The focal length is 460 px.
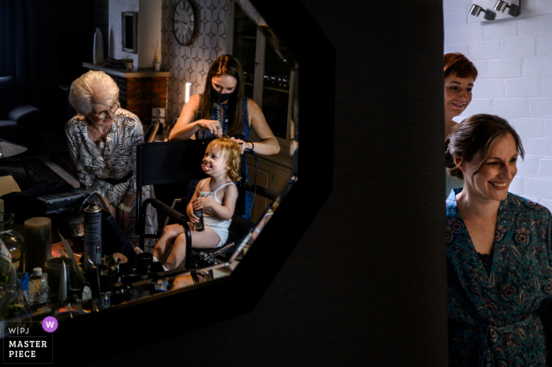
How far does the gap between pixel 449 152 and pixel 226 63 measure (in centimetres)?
64

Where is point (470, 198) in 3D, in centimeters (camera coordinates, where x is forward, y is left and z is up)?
(113, -48, -4)

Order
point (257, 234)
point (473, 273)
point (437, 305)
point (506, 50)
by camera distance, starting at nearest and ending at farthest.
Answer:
1. point (257, 234)
2. point (437, 305)
3. point (473, 273)
4. point (506, 50)

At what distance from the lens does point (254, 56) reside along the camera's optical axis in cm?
73

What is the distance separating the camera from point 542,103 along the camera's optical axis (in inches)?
73.1

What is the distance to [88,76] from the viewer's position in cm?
126

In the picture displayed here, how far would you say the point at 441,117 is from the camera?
2.72ft

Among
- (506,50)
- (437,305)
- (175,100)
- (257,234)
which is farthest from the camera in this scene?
(506,50)

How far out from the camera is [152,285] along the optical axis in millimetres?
613

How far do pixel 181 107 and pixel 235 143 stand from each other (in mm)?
353

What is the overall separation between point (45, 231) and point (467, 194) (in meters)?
0.93

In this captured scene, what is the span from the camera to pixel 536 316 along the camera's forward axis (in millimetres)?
1094

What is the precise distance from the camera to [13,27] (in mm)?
4156

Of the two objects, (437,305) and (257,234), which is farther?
(437,305)

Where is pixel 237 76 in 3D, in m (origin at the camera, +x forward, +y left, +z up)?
(0.82, 0.07, 0.19)

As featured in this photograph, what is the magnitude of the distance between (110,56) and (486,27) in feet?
7.47

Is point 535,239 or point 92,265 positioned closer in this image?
point 92,265

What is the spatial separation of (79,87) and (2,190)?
33 centimetres

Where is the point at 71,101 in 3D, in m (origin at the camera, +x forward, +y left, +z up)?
(1.21, 0.54, 0.22)

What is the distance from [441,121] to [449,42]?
1532mm

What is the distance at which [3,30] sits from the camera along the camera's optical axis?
400cm

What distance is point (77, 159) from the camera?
4.02 feet

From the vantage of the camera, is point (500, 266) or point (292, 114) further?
point (500, 266)
